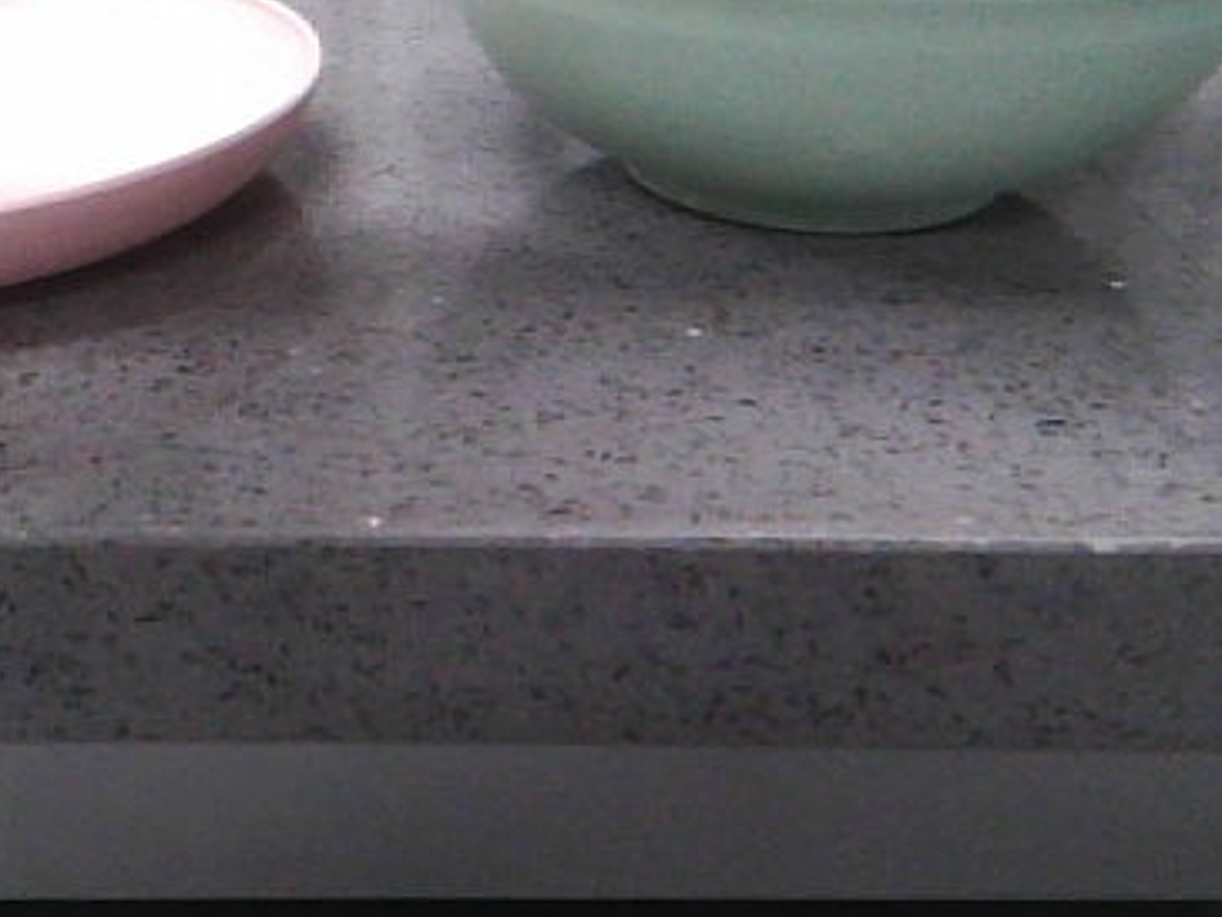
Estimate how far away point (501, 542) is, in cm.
25.1
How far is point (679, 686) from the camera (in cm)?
26.0
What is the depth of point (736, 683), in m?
0.260
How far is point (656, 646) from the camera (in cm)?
25.7
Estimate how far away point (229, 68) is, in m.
0.425
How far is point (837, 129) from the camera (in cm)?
30.1
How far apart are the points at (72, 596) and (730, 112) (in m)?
0.146
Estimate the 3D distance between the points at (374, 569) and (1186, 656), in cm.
12.7
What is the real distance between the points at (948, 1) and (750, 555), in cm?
10.3
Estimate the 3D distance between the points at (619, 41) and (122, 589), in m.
0.135
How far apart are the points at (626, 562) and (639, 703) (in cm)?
2.6
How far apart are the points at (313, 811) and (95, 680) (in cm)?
5.7
